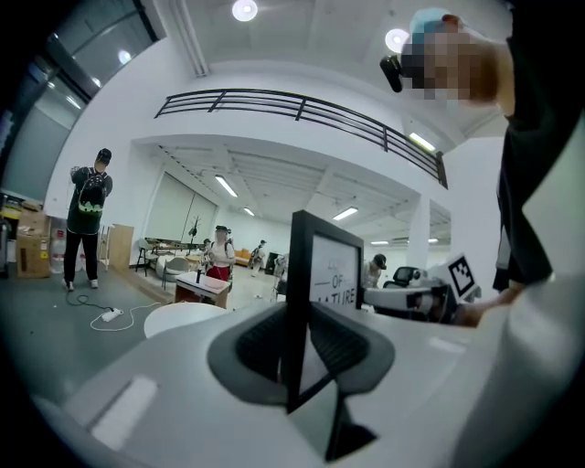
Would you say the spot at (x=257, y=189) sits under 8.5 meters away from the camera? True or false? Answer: true
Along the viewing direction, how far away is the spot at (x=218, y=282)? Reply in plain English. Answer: Looks like 1.63 meters.
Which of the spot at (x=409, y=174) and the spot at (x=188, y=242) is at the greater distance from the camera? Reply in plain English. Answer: Farther: the spot at (x=188, y=242)
